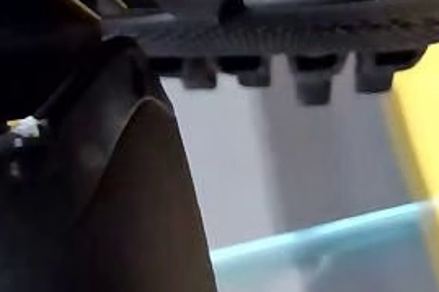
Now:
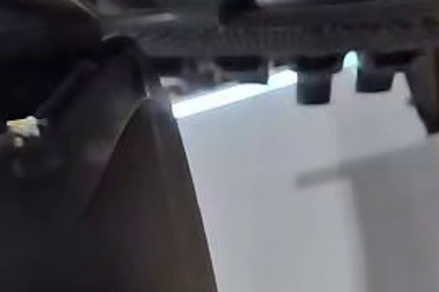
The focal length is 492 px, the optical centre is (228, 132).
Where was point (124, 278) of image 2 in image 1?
on the gripper
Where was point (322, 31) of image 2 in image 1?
on the gripper
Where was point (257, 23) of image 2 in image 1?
on the gripper
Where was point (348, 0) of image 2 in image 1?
on the gripper
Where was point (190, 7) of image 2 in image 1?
on the gripper
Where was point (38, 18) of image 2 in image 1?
on the gripper
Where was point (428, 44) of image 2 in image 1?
on the gripper
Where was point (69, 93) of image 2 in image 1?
on the gripper
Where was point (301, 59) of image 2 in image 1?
on the gripper
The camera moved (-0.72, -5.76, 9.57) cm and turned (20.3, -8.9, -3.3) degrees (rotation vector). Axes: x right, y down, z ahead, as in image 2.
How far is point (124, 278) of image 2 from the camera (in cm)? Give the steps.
In image 1: it moves with the camera, so can't triangulate
Estimated depth ≈ 6.1 cm
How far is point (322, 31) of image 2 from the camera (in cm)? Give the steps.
In image 1: it moves with the camera, so can't triangulate
Estimated depth ≈ 7.5 cm
